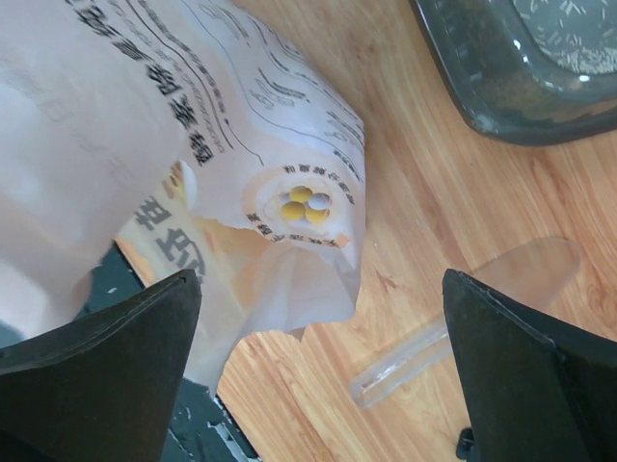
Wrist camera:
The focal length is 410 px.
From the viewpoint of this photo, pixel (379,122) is 33.5 centimeters away.
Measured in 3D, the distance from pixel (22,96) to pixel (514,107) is 24.3 centimeters.
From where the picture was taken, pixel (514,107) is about 24.4 centimeters away.
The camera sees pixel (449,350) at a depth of 37.9 centimeters.
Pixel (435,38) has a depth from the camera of 24.9 centimeters.
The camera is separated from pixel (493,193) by 33.9 centimeters.
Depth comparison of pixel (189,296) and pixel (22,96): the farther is pixel (189,296).
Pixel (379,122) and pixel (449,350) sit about 21.7 centimeters from each other.
